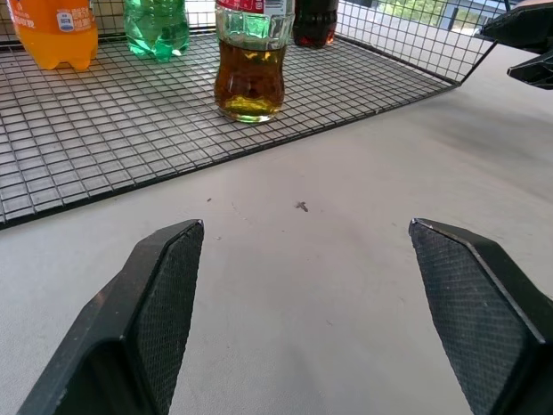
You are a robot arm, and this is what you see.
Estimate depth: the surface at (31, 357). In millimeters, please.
Roughly 125 millimeters.
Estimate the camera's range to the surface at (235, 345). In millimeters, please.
Roughly 137 millimeters.
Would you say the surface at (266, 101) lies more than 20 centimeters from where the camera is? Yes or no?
Yes.
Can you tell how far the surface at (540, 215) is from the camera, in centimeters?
Roughly 22.8 centimeters.
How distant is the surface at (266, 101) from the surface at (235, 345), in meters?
Roughly 0.191 meters.
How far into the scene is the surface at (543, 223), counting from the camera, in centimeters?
Roughly 22.1 centimeters.
